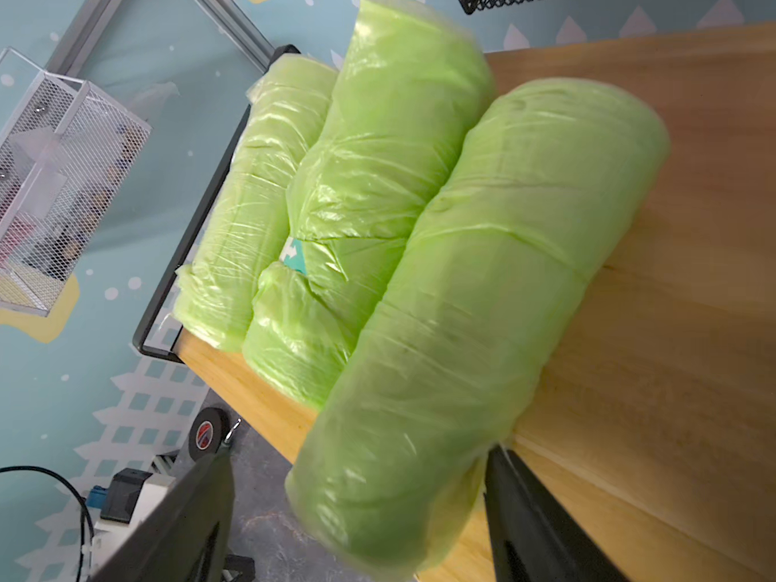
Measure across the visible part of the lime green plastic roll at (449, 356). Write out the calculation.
Actual size ≈ 12.8 cm
Edge pixels: (340, 556), (600, 84)
Size in pixels = √((600 - 340)² + (556 - 84)²) = 539 px
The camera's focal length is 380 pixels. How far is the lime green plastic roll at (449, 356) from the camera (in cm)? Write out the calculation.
Depth = focal length × actual size / size in pixels = 380 × 12.8 / 539 = 9.0 cm
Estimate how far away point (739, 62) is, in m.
0.12
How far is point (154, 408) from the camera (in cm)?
73.0
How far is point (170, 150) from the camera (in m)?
0.65
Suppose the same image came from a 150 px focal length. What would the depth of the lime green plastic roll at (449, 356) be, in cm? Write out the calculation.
Depth = focal length × actual size / size in pixels = 150 × 12.8 / 539 = 3.6 cm
